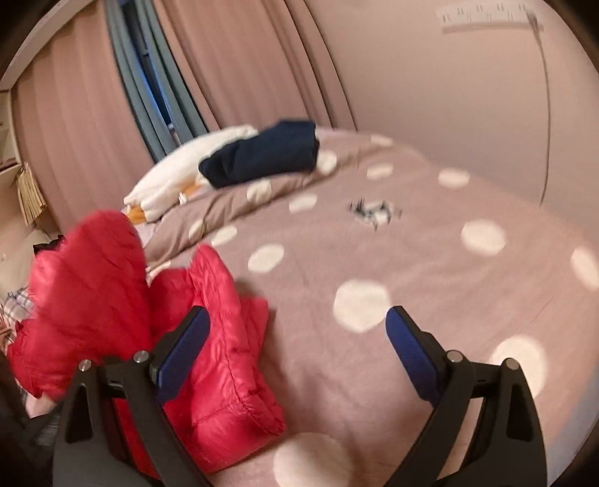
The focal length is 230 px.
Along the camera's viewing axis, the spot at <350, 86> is 1.12 m out.
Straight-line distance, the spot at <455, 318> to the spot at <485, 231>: 0.15 m.
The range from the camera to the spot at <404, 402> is 0.15 m.
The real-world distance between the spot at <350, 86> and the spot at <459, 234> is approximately 1.27 m.
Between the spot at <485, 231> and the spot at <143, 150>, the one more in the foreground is the spot at <485, 231>.
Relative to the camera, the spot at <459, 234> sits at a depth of 0.26 m.
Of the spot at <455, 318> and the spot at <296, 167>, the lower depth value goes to the spot at <455, 318>.
